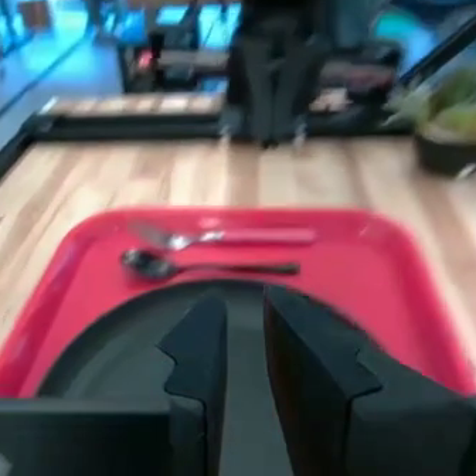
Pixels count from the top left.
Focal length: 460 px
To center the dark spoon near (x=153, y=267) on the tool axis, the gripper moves 56 mm left and 134 mm down.
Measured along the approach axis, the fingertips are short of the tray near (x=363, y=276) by 292 mm.
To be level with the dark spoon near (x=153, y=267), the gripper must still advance 313 mm.
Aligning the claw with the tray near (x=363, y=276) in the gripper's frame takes 142 mm right and 134 mm down.
